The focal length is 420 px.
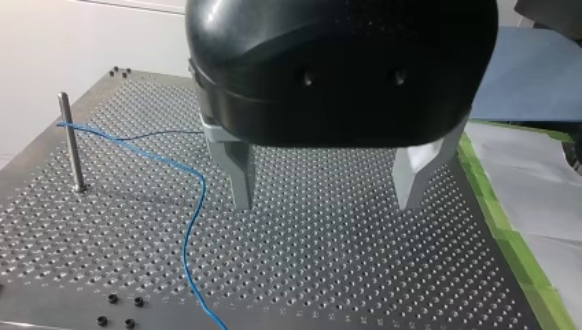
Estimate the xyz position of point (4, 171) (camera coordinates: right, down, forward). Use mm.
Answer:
(-451, -11, 647)

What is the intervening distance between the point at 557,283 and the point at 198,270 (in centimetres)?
51.2

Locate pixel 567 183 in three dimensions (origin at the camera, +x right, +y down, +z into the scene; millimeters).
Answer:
(565, 11, 869)

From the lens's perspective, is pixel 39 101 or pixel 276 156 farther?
pixel 39 101

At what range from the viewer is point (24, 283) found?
486mm

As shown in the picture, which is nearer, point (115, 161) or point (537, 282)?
point (537, 282)

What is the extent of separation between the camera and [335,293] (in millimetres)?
537

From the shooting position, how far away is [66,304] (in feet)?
1.549

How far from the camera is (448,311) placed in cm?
53.8

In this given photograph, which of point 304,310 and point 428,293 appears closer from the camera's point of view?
point 304,310

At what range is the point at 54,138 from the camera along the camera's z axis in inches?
29.10

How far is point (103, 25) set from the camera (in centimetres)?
142.3

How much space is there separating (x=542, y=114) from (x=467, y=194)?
0.489 metres

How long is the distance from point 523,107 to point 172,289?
1.008m

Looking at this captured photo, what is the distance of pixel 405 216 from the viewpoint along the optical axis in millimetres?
690

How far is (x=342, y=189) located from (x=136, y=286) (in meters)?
0.372

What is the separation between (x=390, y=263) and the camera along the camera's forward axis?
0.596m
